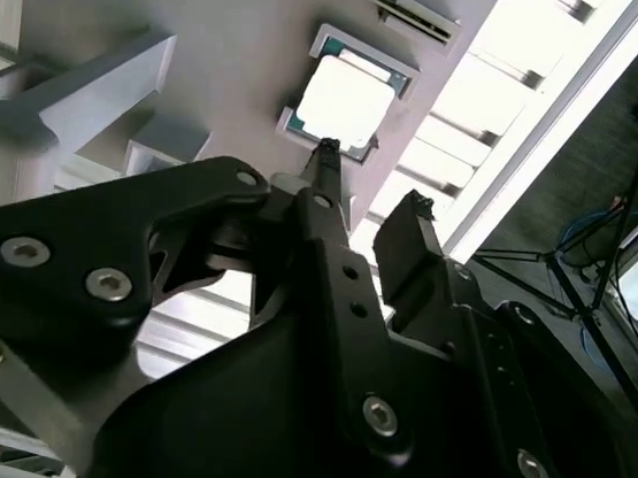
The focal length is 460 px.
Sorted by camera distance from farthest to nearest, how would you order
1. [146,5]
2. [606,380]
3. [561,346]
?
1. [606,380]
2. [146,5]
3. [561,346]

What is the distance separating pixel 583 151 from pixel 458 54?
110.3 centimetres

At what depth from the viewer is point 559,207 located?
1.25m

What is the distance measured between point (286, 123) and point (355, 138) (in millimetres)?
39

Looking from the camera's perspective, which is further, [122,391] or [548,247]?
[548,247]

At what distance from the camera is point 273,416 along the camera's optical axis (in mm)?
65

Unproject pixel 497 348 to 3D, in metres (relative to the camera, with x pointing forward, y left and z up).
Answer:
(0.089, -0.035, -0.022)

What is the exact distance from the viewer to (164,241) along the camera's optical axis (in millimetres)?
92

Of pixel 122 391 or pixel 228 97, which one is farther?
pixel 228 97

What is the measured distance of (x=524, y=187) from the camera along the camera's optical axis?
286mm

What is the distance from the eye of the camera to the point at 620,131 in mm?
1108

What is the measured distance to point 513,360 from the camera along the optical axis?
8.8 centimetres

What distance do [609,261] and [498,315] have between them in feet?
3.57

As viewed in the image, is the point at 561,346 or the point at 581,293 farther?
the point at 581,293

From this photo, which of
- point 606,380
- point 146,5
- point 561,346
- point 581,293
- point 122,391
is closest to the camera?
point 122,391

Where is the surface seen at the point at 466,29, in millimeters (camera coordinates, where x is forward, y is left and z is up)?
(228, -76, 108)

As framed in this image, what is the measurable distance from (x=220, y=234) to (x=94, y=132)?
0.12 m

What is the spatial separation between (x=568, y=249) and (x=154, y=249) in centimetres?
128.5

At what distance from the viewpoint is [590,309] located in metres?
0.98

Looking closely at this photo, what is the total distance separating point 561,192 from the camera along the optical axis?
122.1cm

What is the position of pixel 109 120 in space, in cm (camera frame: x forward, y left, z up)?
(20.4, 9.3, 5.3)

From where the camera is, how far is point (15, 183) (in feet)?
0.44

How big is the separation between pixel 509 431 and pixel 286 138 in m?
0.22
